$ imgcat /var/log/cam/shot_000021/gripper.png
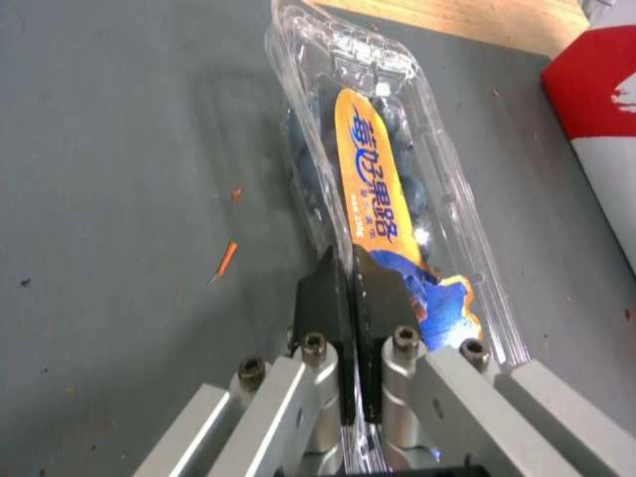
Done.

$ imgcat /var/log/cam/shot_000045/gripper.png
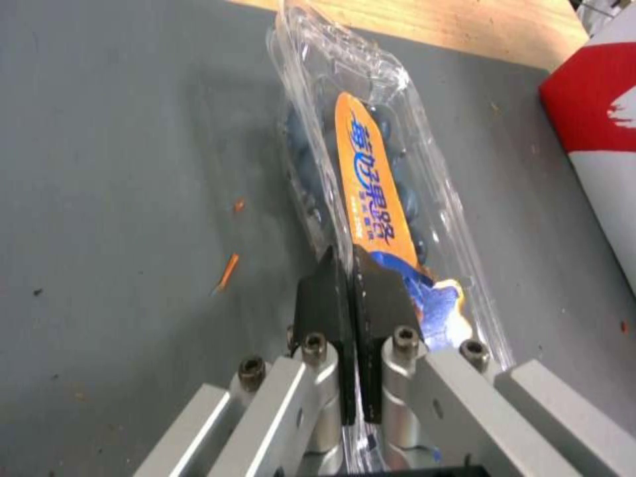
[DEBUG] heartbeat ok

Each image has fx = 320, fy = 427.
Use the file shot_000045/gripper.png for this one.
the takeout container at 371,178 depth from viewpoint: 16.3 cm.
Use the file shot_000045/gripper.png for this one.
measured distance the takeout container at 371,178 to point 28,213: 14.1 cm.
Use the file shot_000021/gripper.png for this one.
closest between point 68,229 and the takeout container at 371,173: Point 68,229.
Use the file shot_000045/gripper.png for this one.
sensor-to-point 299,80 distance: 15.8 cm.
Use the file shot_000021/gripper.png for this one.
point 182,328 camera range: 12.4 cm.
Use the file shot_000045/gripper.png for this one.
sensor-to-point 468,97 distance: 28.2 cm.
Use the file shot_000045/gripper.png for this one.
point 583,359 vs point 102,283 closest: Point 102,283.
